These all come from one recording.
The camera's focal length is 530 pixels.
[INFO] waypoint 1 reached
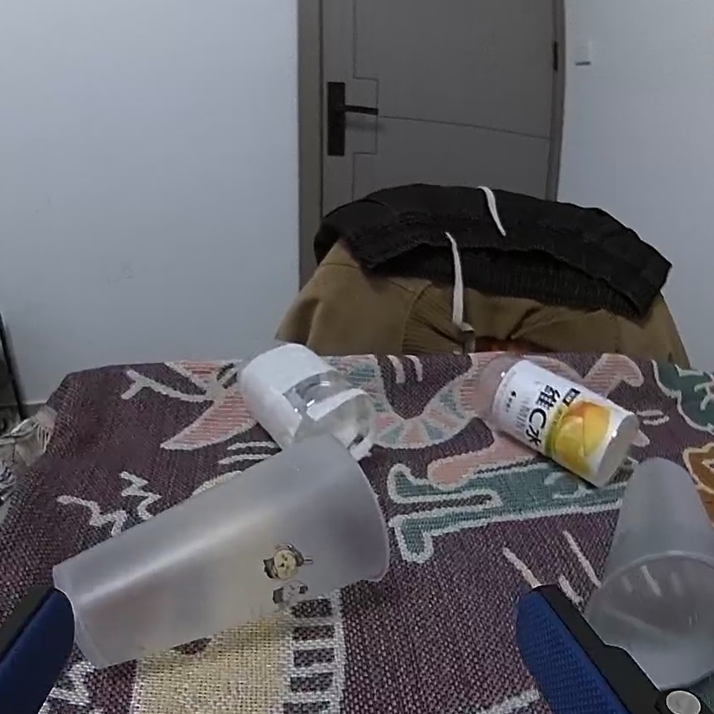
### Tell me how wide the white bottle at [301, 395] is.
around 6.5 cm

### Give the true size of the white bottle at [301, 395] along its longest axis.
around 10.9 cm

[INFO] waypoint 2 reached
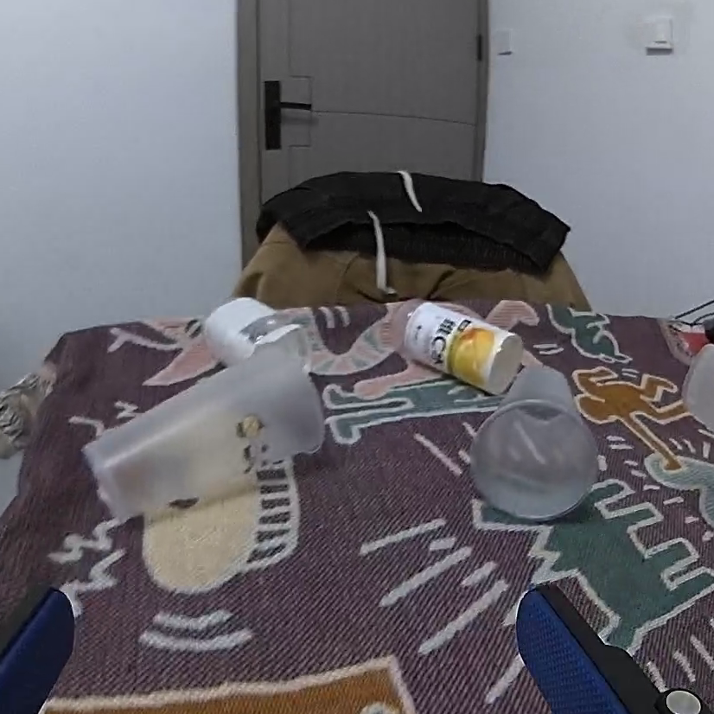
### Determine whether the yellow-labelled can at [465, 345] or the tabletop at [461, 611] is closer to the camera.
the tabletop

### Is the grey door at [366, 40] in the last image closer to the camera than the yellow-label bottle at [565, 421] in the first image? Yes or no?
no

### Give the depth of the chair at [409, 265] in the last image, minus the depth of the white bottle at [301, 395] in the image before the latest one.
43.5 cm

